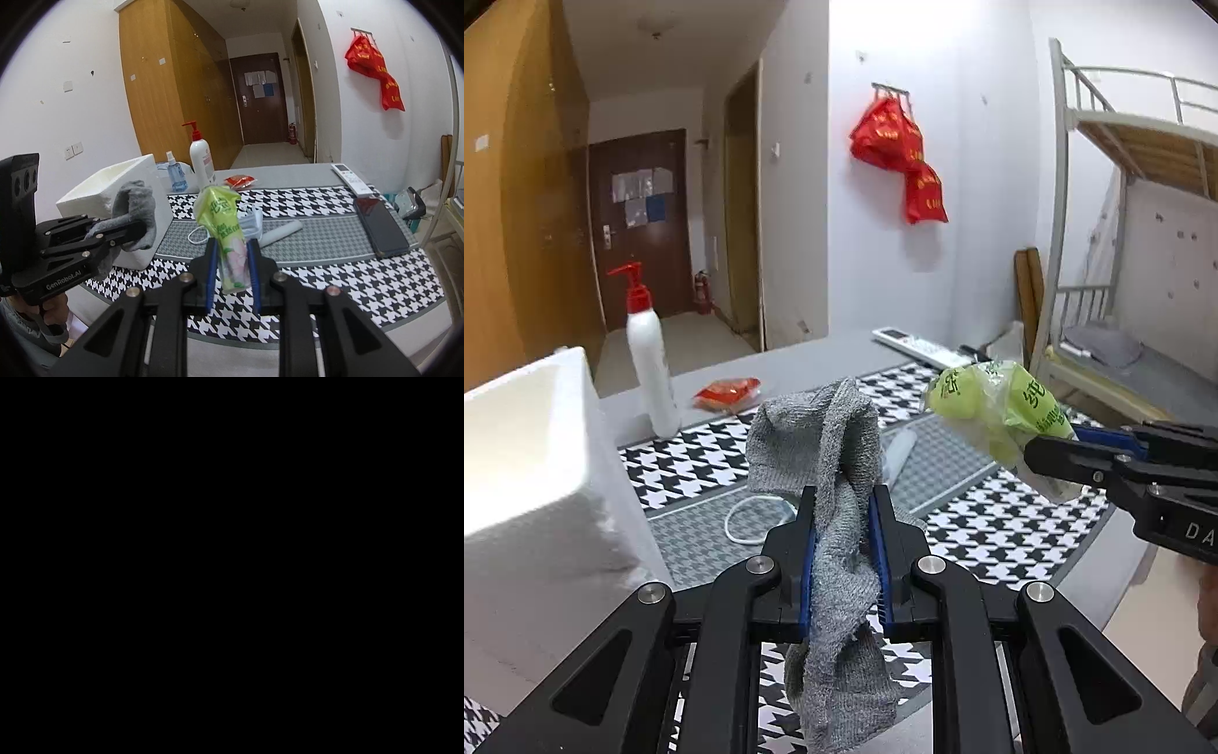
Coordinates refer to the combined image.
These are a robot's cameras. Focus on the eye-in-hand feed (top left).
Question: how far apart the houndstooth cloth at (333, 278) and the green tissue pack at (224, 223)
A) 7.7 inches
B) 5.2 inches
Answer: A

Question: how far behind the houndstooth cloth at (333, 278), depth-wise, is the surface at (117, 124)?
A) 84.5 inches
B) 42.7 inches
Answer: B

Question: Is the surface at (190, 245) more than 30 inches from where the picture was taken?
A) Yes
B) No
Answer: B

